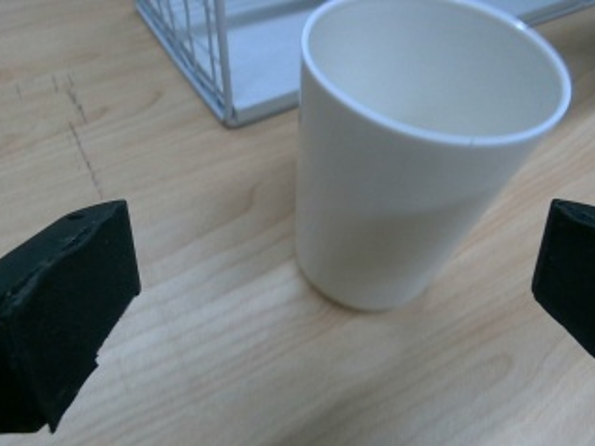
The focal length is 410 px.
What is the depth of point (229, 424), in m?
0.15
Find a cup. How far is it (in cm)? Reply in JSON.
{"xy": [436, 82], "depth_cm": 15.1}
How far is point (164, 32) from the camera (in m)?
0.28
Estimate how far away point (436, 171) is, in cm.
10.2
